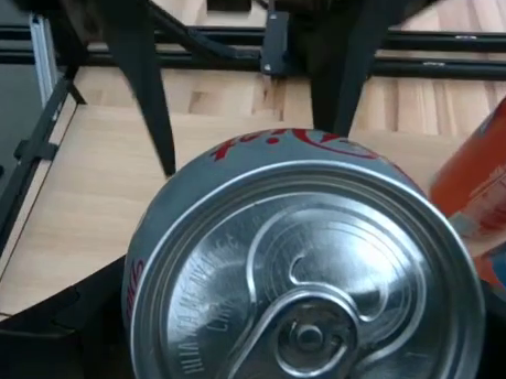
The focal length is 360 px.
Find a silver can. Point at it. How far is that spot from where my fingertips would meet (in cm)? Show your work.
Where the fingertips would meet: at (272, 253), depth ≈ 10.9 cm
Silver can: at (302, 284), depth ≈ 6.7 cm
Ahead = object depth - fingertip depth = 6.7 - 10.9 = -4.2 cm
Right of the fingertips ≈ 0.2 cm
Down from the fingertips ≈ -0.1 cm
Total distance = sqrt(ahead^2 + right^2 + down^2) = sqrt((-4.2)^2 + 0.2^2 + (-0.1)^2) = 4.2 cm
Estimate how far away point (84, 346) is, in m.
0.06
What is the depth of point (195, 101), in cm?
52.2
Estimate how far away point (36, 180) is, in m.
0.30
